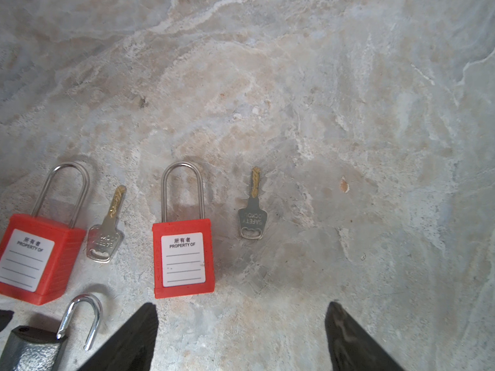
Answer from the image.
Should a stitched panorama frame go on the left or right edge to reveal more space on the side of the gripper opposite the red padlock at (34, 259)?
right
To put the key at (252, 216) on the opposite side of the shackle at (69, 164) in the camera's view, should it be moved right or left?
left
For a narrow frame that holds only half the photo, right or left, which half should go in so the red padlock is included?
left
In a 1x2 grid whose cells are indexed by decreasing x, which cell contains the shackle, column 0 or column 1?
column 1
